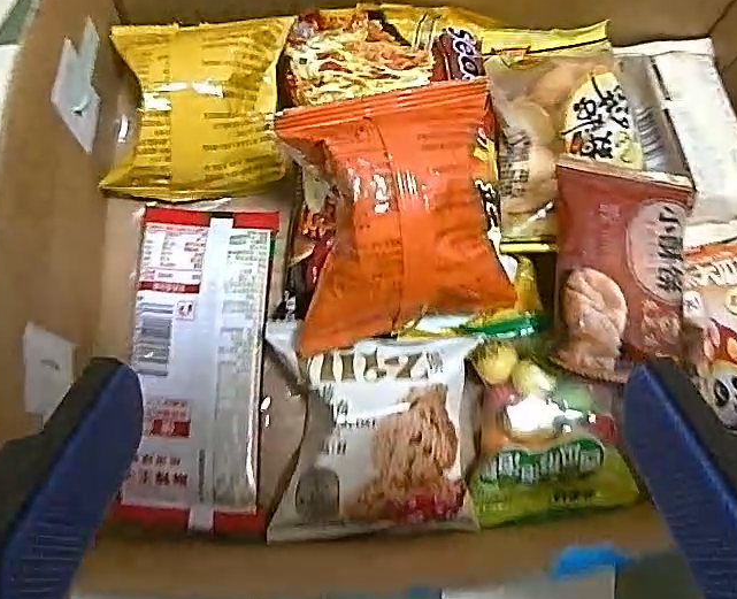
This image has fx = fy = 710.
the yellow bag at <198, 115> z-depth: 28 centimetres.
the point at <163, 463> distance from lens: 27 centimetres.
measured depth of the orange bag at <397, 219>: 24 centimetres.
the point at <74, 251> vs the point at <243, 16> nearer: The point at <74, 251>.
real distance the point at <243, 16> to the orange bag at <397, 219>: 14 centimetres.
